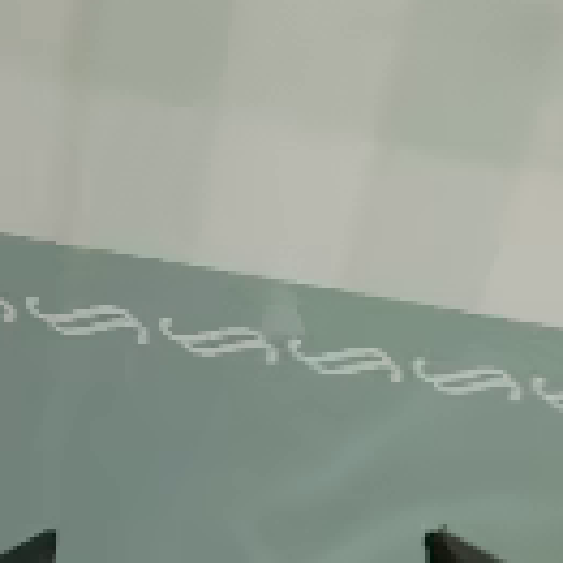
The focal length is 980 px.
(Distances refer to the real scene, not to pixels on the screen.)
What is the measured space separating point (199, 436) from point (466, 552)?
0.115m

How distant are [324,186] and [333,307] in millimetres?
34

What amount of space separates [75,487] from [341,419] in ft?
0.262

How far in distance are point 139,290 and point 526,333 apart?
11.0cm

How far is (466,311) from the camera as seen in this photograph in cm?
28.0

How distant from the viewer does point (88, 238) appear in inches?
10.25

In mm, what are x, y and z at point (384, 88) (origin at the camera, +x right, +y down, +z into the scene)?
(26, -49, 260)

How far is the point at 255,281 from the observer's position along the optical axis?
270 mm

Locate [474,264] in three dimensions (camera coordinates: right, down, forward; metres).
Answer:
(0.053, -0.005, 0.277)

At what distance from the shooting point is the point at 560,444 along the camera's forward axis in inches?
11.61

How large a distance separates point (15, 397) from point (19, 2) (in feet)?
0.341

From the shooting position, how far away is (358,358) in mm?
279

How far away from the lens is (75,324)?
267 millimetres

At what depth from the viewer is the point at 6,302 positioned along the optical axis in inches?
10.34

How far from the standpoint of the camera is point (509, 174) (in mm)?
271

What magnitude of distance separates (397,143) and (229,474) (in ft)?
0.343

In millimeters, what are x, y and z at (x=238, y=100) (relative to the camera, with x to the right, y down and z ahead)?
(-11, -46, 257)

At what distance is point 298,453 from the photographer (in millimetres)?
284
